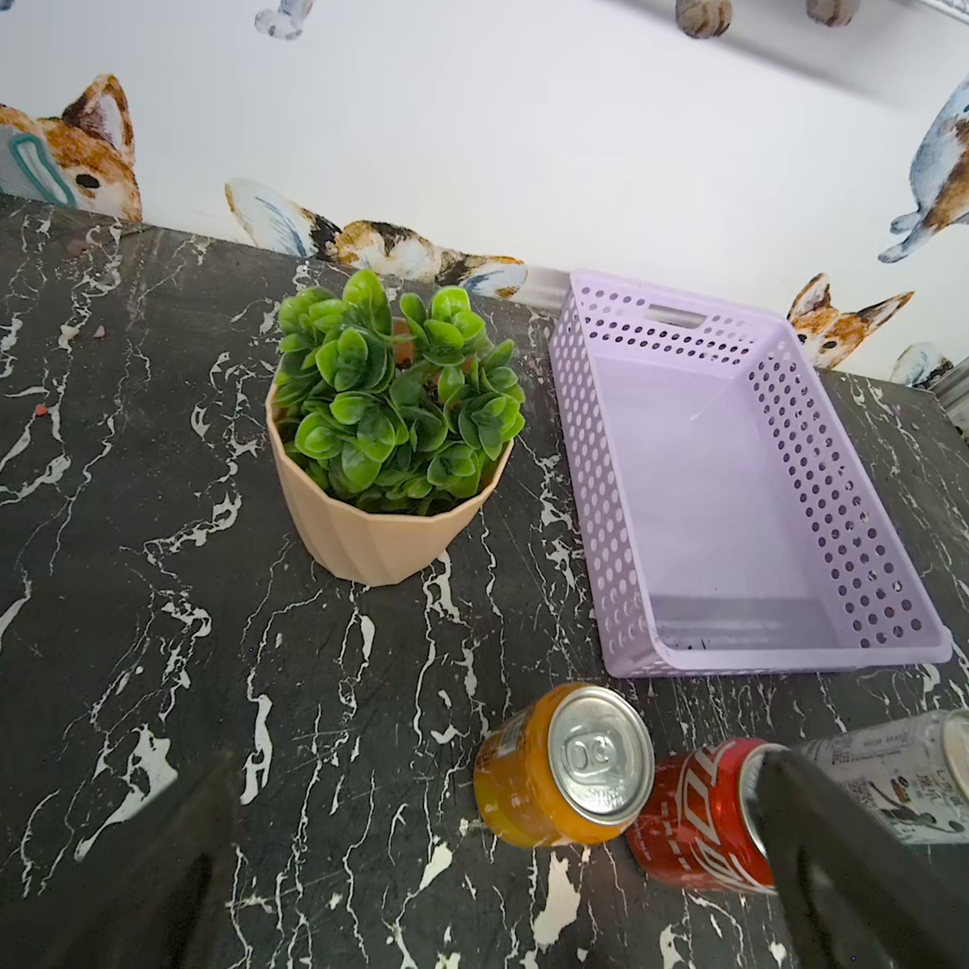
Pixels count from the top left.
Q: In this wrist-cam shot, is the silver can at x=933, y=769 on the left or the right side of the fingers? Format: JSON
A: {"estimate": "right"}
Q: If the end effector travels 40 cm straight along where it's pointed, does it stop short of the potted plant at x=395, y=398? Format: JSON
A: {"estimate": false}
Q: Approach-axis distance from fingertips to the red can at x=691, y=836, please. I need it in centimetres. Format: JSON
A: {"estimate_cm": 10.9}
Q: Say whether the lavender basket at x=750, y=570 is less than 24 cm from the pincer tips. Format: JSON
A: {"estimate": false}
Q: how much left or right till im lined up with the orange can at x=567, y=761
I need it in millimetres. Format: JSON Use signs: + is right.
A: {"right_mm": 28}
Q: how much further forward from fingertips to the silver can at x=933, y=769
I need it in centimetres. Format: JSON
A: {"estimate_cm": 11.8}
